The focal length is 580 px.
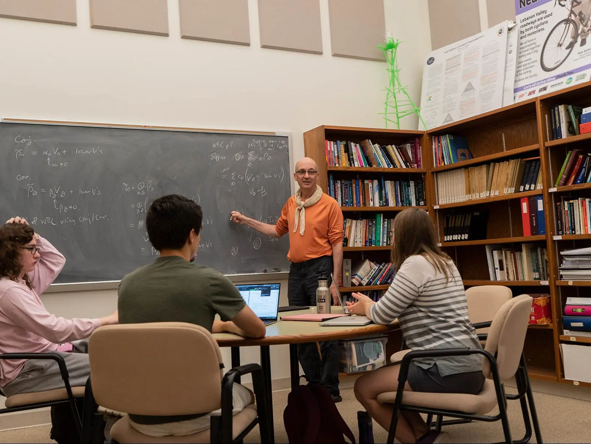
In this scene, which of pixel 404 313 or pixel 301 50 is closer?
pixel 404 313

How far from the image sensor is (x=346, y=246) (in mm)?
4876

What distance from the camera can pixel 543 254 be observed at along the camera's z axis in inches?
170

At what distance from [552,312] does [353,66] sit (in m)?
2.71

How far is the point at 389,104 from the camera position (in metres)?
5.47

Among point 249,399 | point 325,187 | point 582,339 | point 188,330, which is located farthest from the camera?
point 325,187

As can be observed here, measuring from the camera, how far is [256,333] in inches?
85.8

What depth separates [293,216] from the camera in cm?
455

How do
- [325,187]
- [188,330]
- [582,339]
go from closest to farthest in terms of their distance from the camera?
[188,330], [582,339], [325,187]

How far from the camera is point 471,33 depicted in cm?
529

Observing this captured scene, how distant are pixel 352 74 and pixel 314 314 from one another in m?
2.97

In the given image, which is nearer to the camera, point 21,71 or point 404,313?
point 404,313

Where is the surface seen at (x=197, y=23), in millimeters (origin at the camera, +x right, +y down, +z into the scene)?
(-785, -1588, 4658)

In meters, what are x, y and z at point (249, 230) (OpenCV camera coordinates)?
(-0.37, 0.07, 4.72)

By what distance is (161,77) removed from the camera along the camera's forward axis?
452 cm

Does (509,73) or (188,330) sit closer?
(188,330)

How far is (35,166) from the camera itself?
4.05 meters

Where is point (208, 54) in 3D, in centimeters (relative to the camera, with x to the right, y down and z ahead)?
(-70, -135, 472)

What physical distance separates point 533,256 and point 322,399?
242 cm

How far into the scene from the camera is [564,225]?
13.5ft

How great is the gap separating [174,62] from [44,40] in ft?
3.08

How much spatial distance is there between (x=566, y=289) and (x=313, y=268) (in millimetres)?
1826

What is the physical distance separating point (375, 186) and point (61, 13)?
2804 mm
